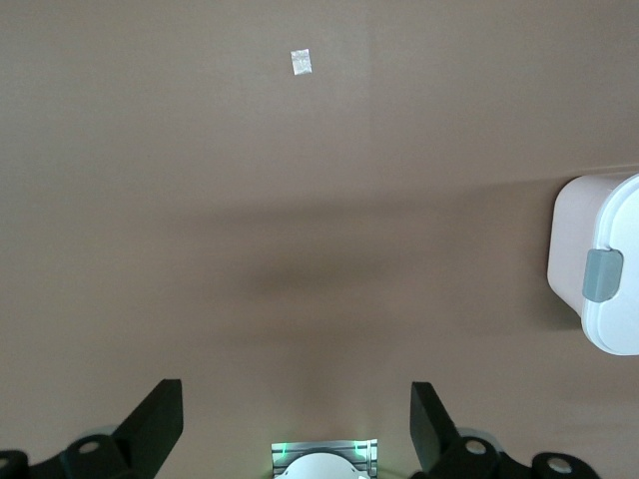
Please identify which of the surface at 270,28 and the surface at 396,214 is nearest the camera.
The surface at 270,28

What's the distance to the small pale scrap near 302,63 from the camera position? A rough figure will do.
515 mm

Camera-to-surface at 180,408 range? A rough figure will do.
149 mm

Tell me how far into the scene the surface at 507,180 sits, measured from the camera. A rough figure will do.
568 mm

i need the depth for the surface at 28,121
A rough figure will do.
531 mm

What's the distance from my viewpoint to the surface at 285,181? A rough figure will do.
563 mm

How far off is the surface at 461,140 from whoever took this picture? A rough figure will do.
550 mm

